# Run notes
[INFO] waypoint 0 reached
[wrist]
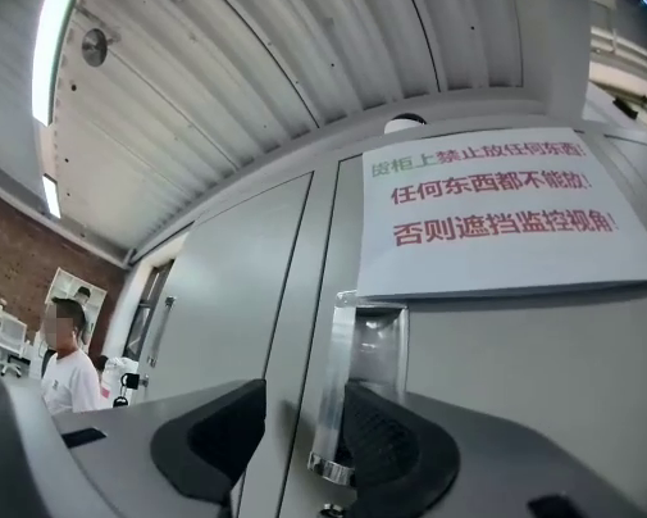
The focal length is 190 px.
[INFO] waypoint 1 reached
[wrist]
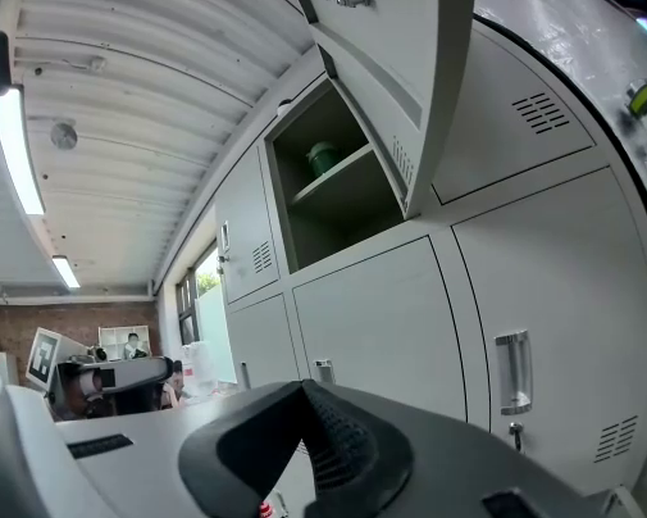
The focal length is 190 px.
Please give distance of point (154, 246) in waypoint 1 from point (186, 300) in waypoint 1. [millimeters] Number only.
1121
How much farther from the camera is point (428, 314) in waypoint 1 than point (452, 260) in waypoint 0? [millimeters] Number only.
150
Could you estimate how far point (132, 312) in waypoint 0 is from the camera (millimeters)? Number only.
2327
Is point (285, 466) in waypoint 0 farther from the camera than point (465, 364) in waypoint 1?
no
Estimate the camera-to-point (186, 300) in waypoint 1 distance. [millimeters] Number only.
2941
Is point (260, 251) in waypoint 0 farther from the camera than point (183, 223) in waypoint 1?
no
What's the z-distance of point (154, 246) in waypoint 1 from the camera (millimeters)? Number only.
2396
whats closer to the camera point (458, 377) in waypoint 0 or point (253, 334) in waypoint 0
point (458, 377) in waypoint 0
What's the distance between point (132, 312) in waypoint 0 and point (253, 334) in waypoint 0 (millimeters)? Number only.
3958
